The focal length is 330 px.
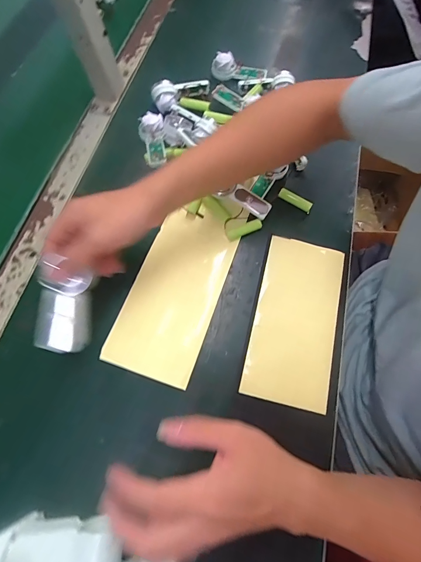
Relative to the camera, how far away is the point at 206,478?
294mm

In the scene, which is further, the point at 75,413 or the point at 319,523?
the point at 75,413

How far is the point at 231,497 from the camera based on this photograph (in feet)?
0.949

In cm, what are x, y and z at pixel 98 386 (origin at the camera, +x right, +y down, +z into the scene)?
(-12.3, 11.3, 41.2)

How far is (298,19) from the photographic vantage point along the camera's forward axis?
1.809 feet

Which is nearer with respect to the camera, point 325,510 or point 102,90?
point 325,510

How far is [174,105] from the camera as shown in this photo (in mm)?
479

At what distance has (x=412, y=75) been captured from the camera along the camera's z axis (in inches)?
9.84

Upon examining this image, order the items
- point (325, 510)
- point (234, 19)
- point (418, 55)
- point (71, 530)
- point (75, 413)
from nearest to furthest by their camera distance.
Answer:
point (325, 510) < point (71, 530) < point (75, 413) < point (234, 19) < point (418, 55)

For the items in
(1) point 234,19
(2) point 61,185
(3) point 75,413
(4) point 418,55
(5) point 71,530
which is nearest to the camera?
(5) point 71,530

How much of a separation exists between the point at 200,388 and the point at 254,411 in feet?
0.216

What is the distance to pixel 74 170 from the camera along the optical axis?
489mm

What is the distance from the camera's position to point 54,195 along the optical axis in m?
0.479

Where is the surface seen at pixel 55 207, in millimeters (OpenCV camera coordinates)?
(-214, -107, 473)

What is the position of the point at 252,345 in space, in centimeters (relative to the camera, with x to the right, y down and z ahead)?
(5.4, 7.4, 41.7)

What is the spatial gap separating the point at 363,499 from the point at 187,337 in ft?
0.767

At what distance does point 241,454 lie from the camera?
0.309 meters

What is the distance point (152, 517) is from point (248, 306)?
8.76 inches

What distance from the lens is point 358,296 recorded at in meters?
0.511

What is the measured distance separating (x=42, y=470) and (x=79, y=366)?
0.101 meters

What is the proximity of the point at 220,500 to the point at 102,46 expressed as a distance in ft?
1.795

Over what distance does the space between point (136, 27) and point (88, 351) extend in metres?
0.572

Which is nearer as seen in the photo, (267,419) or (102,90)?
(267,419)
